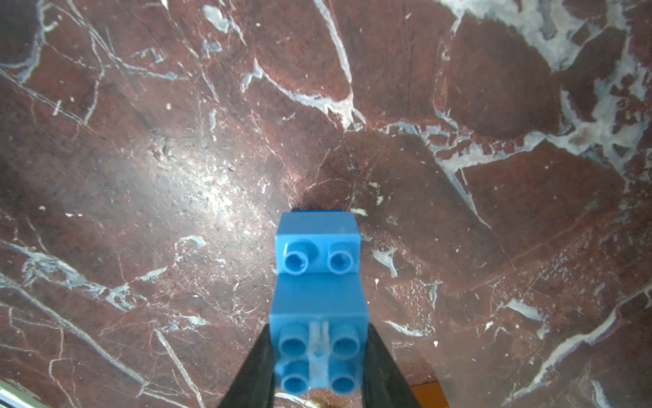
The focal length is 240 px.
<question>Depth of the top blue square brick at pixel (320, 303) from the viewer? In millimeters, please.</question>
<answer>Depth: 81 mm.</answer>
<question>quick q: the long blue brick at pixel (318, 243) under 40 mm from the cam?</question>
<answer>No</answer>
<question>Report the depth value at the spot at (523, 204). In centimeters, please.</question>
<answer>Maybe 15 cm.</answer>
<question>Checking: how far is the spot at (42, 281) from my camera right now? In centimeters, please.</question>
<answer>Looks like 16 cm.</answer>
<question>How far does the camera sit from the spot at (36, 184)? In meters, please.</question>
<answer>About 0.13 m from the camera.</answer>
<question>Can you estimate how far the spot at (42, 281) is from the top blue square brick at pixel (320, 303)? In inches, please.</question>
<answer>That's roughly 8 in.</answer>
